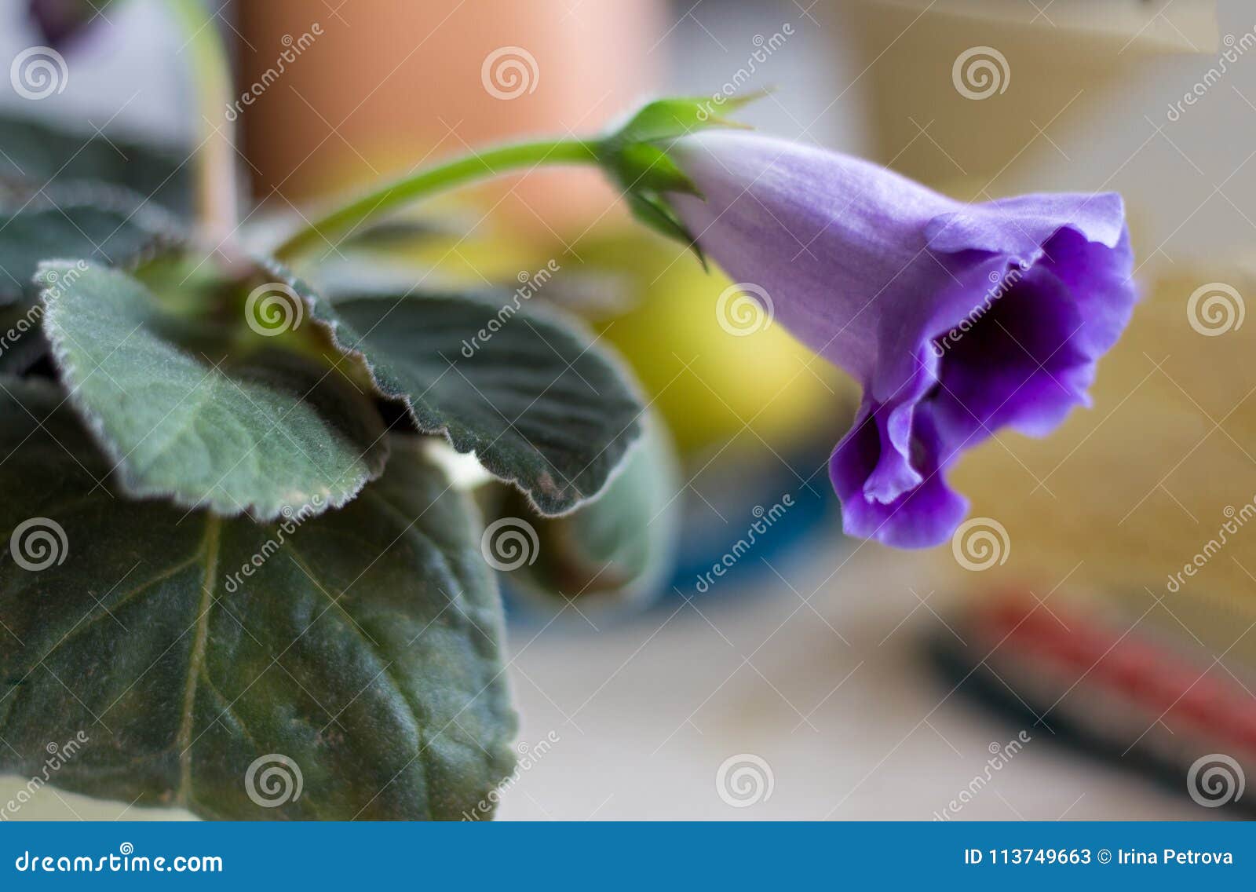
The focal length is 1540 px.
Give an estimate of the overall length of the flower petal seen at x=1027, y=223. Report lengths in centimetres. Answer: 2 centimetres
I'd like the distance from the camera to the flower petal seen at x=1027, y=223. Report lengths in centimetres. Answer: 15 centimetres
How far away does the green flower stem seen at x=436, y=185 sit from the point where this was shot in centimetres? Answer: 18 centimetres
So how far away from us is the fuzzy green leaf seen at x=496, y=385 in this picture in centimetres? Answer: 17 centimetres
